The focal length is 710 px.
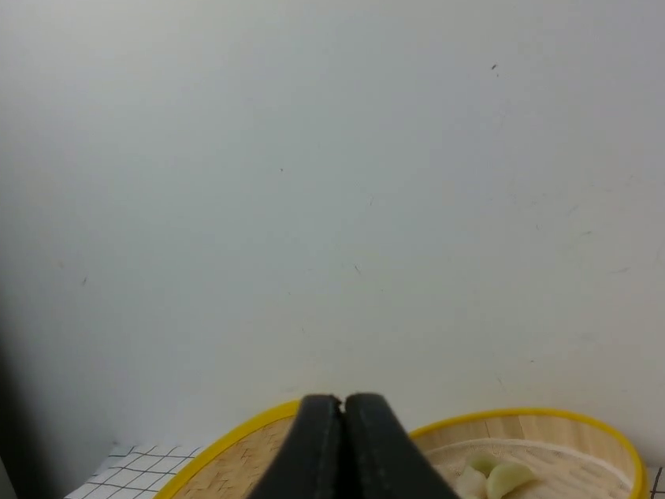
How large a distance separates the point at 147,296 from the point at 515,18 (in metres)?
0.590

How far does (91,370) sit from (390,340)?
527mm

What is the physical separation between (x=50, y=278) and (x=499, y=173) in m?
0.696

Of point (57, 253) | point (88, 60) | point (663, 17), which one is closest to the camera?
point (663, 17)

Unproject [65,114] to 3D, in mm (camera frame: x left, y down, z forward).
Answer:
(337, -170, 902)

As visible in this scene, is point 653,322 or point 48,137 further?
point 48,137

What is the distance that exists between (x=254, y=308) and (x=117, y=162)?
249 mm

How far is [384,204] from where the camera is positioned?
0.715m

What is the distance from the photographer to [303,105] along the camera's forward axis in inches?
28.37

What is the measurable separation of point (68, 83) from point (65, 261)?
0.261 metres

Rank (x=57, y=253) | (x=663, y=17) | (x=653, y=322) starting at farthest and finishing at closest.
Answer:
(x=57, y=253), (x=653, y=322), (x=663, y=17)

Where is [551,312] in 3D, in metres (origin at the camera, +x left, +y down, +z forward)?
(-0.203, 0.059, 0.667)

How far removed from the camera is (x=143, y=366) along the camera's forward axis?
3.305 feet

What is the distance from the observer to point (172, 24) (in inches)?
30.26

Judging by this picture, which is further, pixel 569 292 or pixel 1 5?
pixel 1 5

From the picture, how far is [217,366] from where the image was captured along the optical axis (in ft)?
3.057

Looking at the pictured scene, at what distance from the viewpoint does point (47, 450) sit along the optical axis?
4.013 feet

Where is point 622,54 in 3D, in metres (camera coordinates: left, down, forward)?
(-0.222, -0.150, 0.559)

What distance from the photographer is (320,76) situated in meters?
0.700

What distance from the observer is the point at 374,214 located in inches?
28.50

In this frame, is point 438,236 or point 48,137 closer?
point 438,236

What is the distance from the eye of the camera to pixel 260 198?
0.791 m

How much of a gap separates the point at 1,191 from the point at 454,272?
2.240 feet
